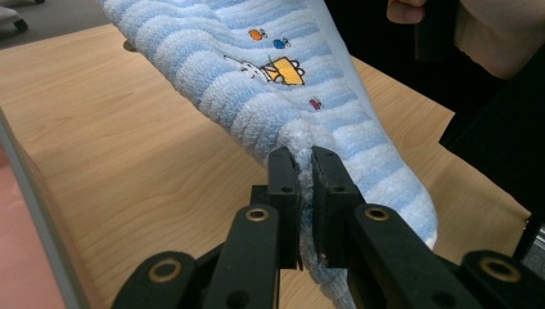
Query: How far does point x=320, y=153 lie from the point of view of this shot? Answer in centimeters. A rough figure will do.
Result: Its depth is about 10 centimeters.
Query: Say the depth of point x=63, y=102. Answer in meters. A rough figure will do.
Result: About 0.32 meters.
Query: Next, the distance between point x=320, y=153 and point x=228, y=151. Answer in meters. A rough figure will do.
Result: Approximately 0.21 meters.
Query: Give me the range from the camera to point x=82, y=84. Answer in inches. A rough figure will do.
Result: 14 inches from the camera.
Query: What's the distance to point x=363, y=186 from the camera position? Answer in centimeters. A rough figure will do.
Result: 12 centimeters or so.
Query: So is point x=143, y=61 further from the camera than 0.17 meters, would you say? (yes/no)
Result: Yes
